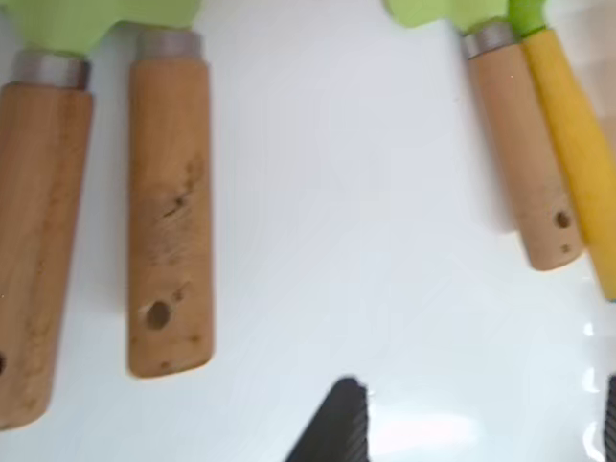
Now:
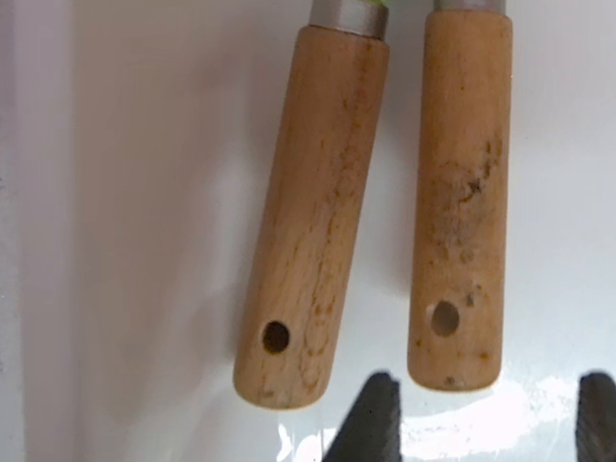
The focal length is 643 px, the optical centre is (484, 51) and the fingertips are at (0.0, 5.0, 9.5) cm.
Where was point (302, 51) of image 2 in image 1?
[4, 105]
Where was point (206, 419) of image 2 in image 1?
out of view
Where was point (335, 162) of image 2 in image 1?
[43, 199]
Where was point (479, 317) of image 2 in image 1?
[189, 308]
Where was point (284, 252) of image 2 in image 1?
out of view
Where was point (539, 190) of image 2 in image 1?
[243, 198]
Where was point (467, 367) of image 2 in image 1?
[180, 350]
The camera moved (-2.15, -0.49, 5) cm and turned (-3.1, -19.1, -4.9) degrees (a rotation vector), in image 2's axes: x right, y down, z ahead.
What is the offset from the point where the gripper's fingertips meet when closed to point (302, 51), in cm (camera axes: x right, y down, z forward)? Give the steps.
Same point in image 1: (4, 105)
Lens distortion: small
With the camera's turn undone = (4, 105) rotated by (3.1, 19.1, 4.9) degrees = (279, 38)
Disparity in x = 279 - 302 = -23 px
Pixels from centre = 279 - 484 = -205 px
Depth = (focal length × move right - pixels from centre × move ahead) / disparity = (643 × (-2.15) - (-205) × 5) / (-23) = (-1382.45 - (-1025)) / (-23) = -357.45 / (-23) = 15.5 cm
Right of the camera = (x - centre x) × depth / focal length = (302 - 484) × 15.5 / 643 = -4.4 cm
Down from the camera = (y - centre y) × depth / focal length = (51 - 51) × 15.5 / 643 = 0.0 cm
Offset = (right, down, depth) - fingertips = (-4.4, 0.0, 15.5) - (0.0, 5.0, 9.5) = (-4.4, -5.0, 6.0) cm
Between the fingers? no
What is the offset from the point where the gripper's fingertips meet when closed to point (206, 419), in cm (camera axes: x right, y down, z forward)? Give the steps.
Same point in image 1: out of view, so can't triangulate
Depth by eye ≈ 15.2 cm
Right of the camera ≈ -6.6 cm
Down from the camera ≈ 8.2 cm
Offset = (right, down, depth) - fingertips = (-6.6, 8.2, 15.2) - (0.0, 5.0, 9.5) = (-6.6, 3.2, 5.7) cm
Between the fingers? no
